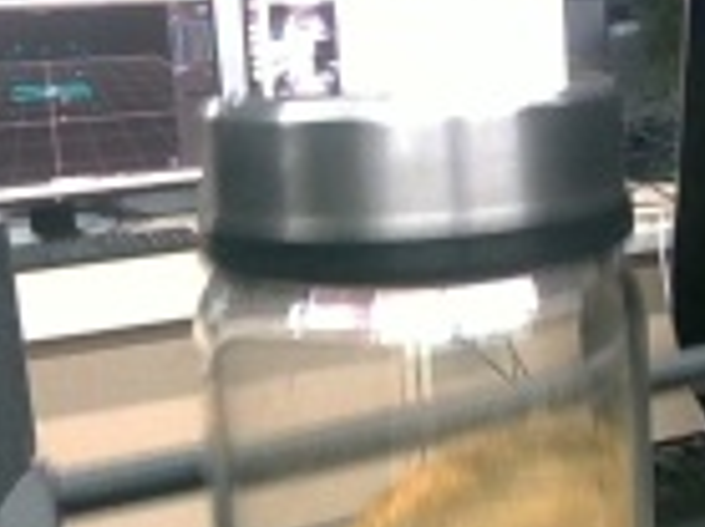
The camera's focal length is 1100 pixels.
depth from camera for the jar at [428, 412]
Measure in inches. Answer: approx. 4.2 in
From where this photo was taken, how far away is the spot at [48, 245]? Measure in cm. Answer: approx. 154.0 cm
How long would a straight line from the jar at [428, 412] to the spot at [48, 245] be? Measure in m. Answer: approx. 1.493 m
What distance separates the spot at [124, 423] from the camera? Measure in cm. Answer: approx. 133.9 cm
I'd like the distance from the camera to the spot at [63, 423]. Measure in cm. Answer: approx. 132.5 cm
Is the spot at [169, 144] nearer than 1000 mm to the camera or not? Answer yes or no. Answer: no
